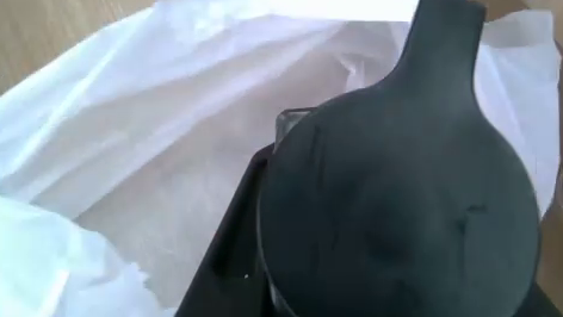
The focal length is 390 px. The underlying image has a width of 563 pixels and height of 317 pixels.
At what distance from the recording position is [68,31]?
29.0 cm

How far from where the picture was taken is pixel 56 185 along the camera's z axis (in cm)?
26.3

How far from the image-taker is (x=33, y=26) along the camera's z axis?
29.0 centimetres

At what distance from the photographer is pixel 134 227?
277 millimetres

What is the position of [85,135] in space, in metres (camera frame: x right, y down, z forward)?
(-0.126, -0.015, 0.261)

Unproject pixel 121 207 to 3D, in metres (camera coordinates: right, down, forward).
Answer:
(-0.111, 0.035, 0.277)

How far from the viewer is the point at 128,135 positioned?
0.886 ft

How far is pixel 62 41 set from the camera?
28.8cm

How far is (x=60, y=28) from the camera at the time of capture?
0.952ft

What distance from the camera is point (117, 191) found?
27.7cm

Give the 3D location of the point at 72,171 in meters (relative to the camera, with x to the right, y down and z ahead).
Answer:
(-0.137, 0.009, 0.264)

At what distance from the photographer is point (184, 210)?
0.919 ft
